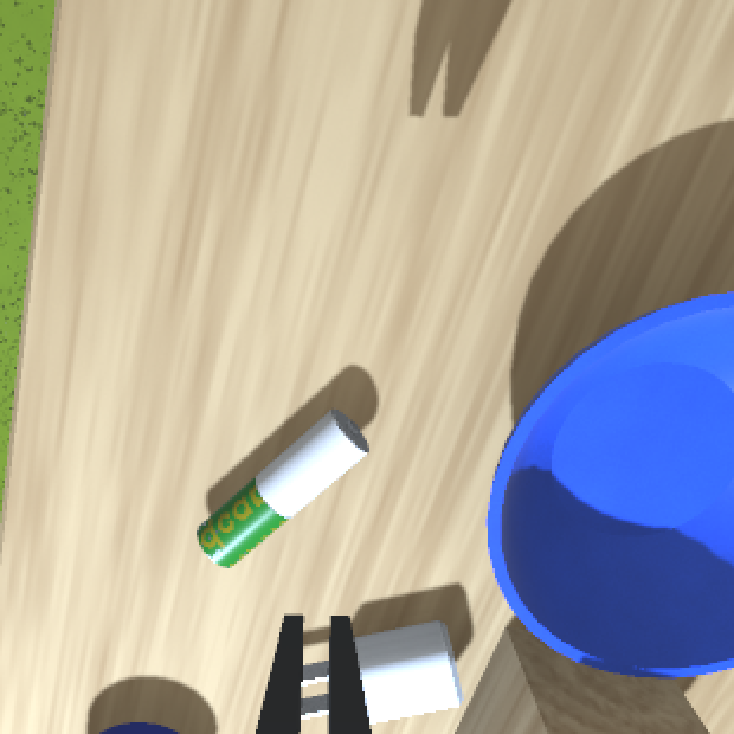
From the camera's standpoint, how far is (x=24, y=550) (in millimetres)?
172

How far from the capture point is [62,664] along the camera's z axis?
18.5 centimetres

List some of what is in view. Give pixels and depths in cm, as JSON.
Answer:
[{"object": "bowl", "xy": [711, 484], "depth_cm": 17.5}, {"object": "charger", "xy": [396, 673], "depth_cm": 17.3}, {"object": "battery", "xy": [282, 488], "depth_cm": 15.6}]

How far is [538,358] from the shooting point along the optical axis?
165 millimetres

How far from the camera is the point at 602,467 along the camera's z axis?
171 mm

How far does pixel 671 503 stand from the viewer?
17.6 cm

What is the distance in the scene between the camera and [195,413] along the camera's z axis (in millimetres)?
163

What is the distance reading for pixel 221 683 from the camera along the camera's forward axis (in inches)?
7.52
